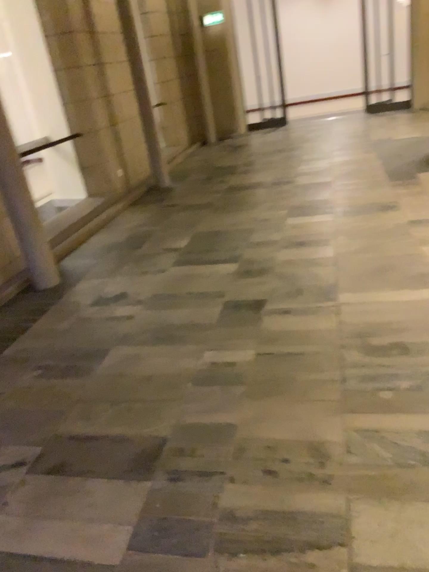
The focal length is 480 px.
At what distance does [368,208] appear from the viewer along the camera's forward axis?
462 centimetres

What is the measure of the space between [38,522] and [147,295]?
1932 mm

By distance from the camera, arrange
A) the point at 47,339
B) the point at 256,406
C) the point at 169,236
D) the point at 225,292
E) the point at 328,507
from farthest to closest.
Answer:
the point at 169,236 > the point at 225,292 > the point at 47,339 > the point at 256,406 > the point at 328,507

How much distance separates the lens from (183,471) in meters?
1.95

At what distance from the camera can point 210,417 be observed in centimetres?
222

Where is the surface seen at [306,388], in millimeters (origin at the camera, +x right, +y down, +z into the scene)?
(445, 524, 2301)

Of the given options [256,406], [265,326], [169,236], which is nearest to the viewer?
[256,406]

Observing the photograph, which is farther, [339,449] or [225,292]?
[225,292]

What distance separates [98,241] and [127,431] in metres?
3.06

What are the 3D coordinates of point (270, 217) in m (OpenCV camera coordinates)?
(0.58, -0.64, 4.86)

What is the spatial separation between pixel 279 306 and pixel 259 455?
50.7 inches

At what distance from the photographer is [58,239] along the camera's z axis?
4.89 meters

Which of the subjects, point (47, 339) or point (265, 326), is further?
point (47, 339)

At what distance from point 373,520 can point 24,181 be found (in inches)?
135

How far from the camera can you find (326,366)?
2.44 metres

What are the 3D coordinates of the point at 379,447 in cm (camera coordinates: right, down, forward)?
(66, 66, 190)

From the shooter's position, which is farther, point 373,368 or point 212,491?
point 373,368

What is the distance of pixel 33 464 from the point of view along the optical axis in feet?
6.92

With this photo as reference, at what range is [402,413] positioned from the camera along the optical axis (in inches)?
81.0

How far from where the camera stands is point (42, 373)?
2.79 m

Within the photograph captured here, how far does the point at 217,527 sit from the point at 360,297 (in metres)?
1.81

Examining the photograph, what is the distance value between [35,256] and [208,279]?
1439mm

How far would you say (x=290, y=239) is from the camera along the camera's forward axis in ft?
13.8
